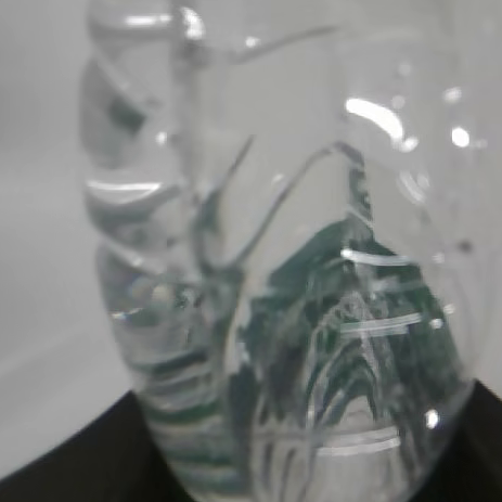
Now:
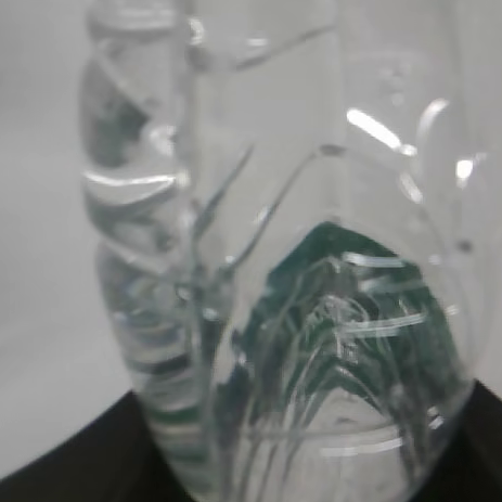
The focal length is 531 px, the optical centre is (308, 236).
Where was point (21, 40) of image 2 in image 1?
[28, 60]
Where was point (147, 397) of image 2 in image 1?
on the gripper
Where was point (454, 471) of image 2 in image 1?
on the gripper
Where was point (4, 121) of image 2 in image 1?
[19, 141]
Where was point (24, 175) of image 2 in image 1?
[43, 192]
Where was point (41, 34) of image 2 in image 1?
[48, 52]
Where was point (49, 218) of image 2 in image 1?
[70, 233]
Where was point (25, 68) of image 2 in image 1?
[35, 87]
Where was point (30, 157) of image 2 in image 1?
[48, 174]
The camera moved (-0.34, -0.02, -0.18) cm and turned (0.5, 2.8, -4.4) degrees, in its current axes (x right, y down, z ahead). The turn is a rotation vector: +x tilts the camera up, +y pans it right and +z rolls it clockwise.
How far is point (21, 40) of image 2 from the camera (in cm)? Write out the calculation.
Same point in image 1: (28, 60)
Lens distortion: small
Without the rotation = (28, 60) rotated by (-0.5, -2.8, 4.4) degrees = (10, 38)
Disparity in x = 10 − 21 = -11 px
Pixels from centre = 10 − 308 = -298 px
Depth = (focal length × move right − pixels from centre × move ahead) / disparity = (531 × (-0.34) − (-298) × (-0.18)) / (-11) = (-180.54 − 53.64) / (-11) = -234.18 / (-11) = 21.3 cm
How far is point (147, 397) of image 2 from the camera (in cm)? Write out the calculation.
Same point in image 1: it moves with the camera, so can't triangulate
Depth by eye ≈ 8.8 cm
